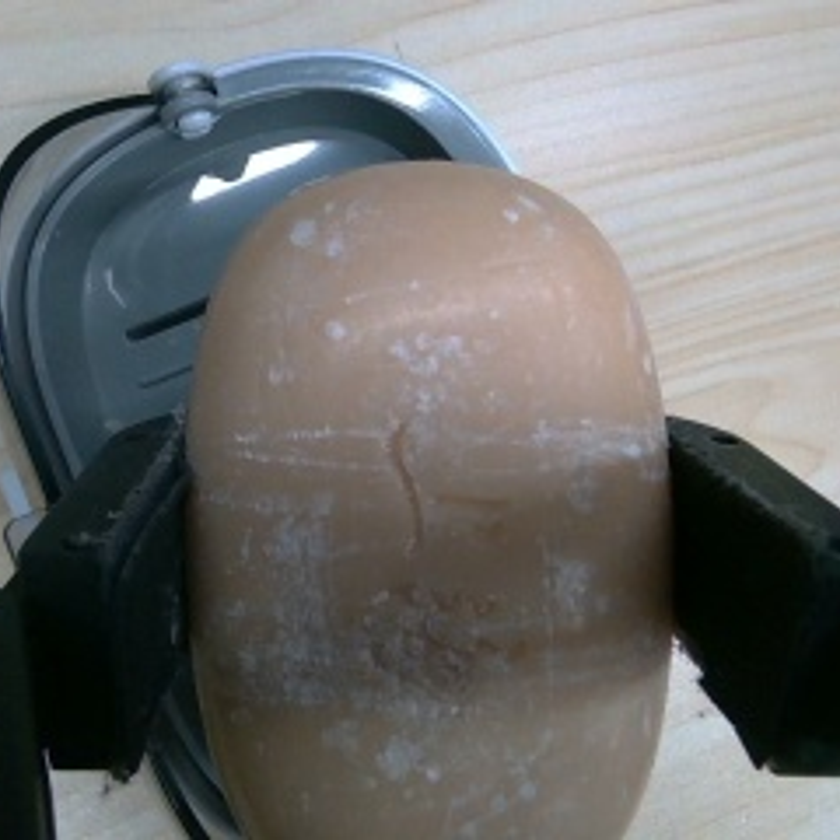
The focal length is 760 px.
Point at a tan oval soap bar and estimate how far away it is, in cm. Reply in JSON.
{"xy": [428, 439], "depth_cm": 7.9}
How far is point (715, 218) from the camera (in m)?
0.19
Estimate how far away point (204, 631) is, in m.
0.08
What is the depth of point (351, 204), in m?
0.09
